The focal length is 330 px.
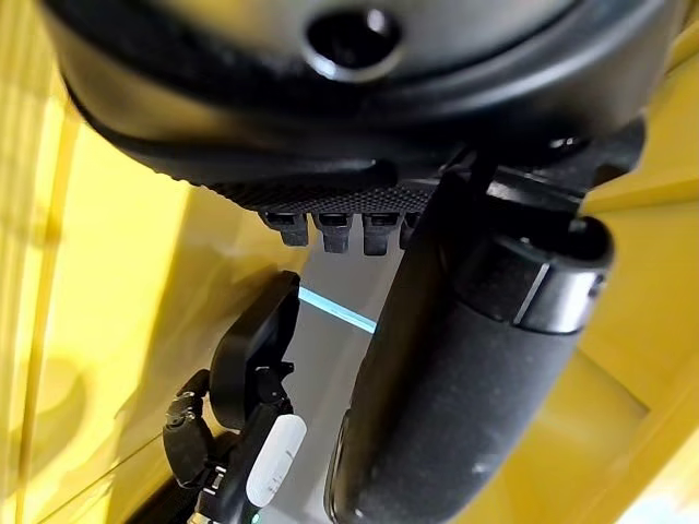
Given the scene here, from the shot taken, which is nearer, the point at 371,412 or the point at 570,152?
the point at 570,152

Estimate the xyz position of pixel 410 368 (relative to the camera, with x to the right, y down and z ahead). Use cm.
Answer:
(1.0, 2.0, 7.2)

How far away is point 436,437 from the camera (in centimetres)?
7.5

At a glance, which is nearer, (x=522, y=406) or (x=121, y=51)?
(x=121, y=51)

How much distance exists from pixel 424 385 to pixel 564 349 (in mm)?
29

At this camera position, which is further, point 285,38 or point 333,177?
point 333,177

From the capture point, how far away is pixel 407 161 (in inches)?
2.43

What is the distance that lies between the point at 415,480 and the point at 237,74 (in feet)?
0.296

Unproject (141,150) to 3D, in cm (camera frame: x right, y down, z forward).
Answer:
(-4.3, -2.4, 6.4)

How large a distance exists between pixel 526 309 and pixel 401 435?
41 mm

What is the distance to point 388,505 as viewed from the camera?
0.276 ft

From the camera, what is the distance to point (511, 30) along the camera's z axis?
4.3cm

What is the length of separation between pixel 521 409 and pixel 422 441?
23 millimetres

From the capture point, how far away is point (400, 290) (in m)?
0.076

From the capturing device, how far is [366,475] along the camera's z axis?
8.5cm

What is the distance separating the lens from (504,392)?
0.068m

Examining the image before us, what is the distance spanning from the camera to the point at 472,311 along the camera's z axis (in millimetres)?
63

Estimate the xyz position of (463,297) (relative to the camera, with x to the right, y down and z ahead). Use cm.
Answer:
(1.9, 0.4, 6.3)

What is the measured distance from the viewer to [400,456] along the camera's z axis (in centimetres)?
7.8

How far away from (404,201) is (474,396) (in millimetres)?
50
